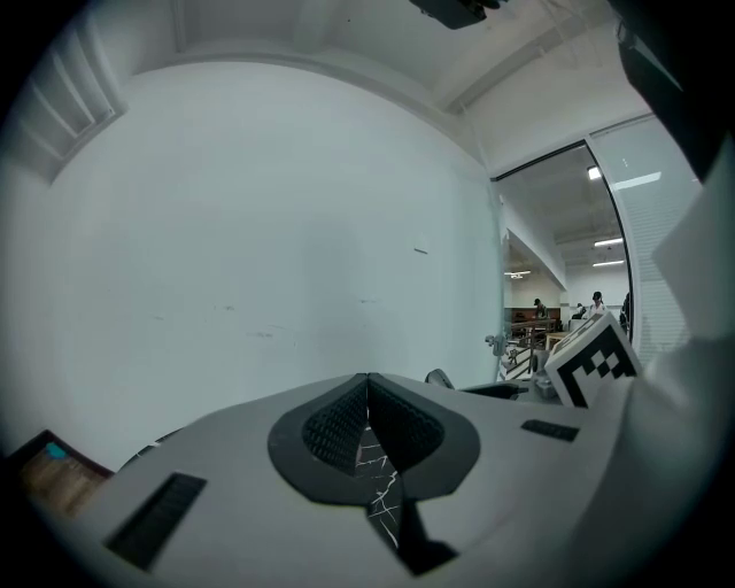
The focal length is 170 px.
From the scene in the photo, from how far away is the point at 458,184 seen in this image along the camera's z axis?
41.14 inches

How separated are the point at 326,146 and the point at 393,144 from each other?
0.412 m

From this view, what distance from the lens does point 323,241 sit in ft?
2.072

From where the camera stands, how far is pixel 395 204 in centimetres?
78.3

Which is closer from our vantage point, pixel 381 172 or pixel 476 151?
pixel 381 172

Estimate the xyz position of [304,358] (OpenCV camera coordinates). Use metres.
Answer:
(-0.226, 0.244, 0.587)

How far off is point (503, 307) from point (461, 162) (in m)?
1.263

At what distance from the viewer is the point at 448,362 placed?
2.990ft

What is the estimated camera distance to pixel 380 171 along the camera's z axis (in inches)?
29.73

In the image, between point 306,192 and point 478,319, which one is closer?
point 306,192

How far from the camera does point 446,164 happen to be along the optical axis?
1.001 meters

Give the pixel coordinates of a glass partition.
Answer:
(574, 265)

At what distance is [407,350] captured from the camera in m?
0.781

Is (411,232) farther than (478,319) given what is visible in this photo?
No

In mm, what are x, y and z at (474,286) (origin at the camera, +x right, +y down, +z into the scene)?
(721, -36, 1050)

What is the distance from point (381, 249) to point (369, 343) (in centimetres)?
40.7

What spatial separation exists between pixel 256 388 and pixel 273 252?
48.9 centimetres

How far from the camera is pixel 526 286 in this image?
406.7cm
